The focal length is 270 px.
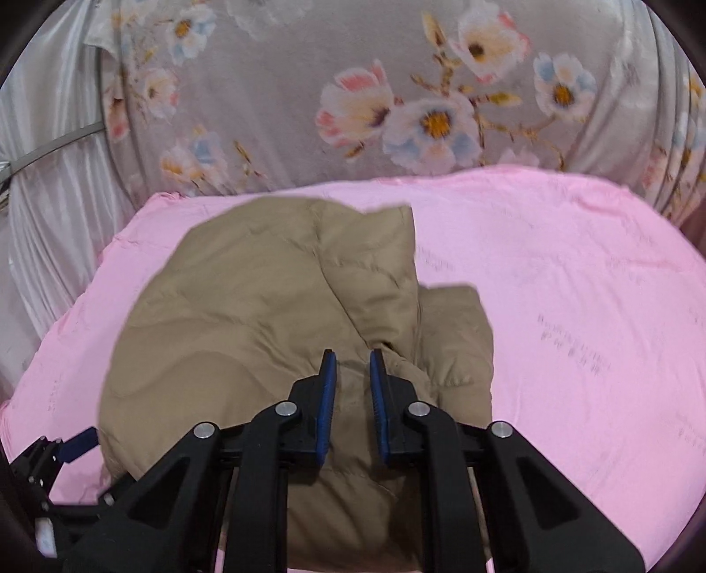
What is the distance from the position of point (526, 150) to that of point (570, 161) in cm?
12.3

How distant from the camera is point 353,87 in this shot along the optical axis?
0.45m

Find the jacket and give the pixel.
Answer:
(264, 317)

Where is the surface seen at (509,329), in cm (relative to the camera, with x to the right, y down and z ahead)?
(16.0, 4.5, 24.1)

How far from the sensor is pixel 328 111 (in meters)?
0.49

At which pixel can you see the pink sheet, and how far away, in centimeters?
[573,286], 26.2 centimeters

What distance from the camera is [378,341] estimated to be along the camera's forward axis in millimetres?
130

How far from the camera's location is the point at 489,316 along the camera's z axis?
0.860 feet

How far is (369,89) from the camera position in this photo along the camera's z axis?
44.4 cm

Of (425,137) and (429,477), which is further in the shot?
(425,137)

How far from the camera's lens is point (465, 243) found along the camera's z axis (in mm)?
368

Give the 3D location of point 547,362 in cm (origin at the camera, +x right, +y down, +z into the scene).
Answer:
(18.3, 7.2, 19.8)

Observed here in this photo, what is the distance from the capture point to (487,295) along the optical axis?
28.6cm

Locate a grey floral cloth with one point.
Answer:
[309,88]

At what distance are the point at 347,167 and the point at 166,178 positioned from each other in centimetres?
59.9

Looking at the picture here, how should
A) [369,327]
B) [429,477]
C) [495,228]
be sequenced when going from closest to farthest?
[429,477] → [369,327] → [495,228]

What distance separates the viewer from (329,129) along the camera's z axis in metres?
0.53

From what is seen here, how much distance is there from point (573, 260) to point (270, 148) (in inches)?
25.94

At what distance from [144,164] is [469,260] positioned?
955mm

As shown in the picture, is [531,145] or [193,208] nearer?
[531,145]
